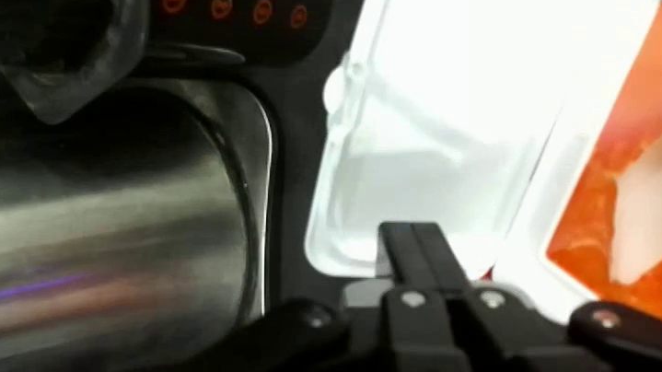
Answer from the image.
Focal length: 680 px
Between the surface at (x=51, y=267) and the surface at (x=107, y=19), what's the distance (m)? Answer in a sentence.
Measured in 3D, the distance from the surface at (x=51, y=267) to the surface at (x=107, y=19) is 0.100 m.
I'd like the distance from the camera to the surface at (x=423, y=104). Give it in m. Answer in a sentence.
From the lens, the surface at (x=423, y=104) is about 0.186 m away.
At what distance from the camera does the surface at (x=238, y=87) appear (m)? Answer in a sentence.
The camera sees the surface at (x=238, y=87) at a depth of 0.321 m.
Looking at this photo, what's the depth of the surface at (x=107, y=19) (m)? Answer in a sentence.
In camera coordinates, the surface at (x=107, y=19) has a depth of 0.204 m.
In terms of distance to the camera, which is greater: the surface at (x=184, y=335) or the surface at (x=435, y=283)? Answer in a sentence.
Ranking the surface at (x=184, y=335) and the surface at (x=435, y=283) by depth, the farther comes out as the surface at (x=184, y=335).
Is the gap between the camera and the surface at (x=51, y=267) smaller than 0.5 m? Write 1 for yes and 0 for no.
1
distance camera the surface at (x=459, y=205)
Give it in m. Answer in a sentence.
From where the picture was taken, the surface at (x=459, y=205) is about 0.204 m away.
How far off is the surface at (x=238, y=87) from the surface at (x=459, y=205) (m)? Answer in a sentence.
From the surface at (x=459, y=205) to the surface at (x=238, y=87) it is 0.153 m.
